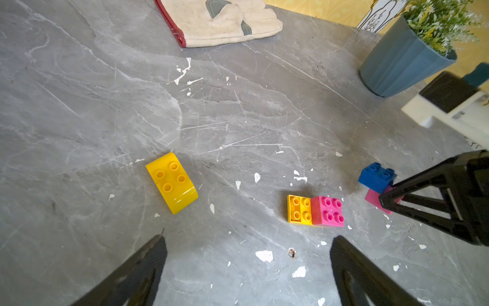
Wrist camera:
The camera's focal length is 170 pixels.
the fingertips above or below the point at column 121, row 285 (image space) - above
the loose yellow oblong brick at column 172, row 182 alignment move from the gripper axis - left 80 millimeters, down 28 millimeters
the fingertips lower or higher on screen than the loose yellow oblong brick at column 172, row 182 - lower
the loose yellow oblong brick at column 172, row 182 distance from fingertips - 123 millimeters
